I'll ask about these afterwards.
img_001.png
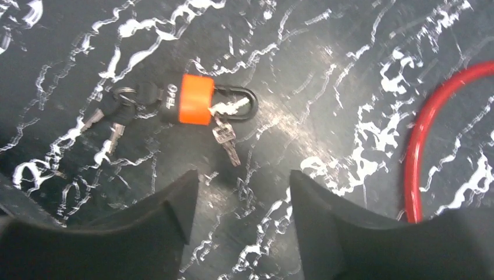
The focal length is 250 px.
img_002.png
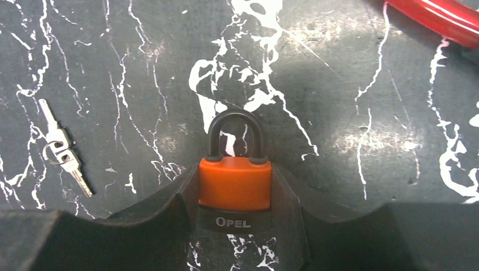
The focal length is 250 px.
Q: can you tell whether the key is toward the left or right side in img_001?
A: Left.
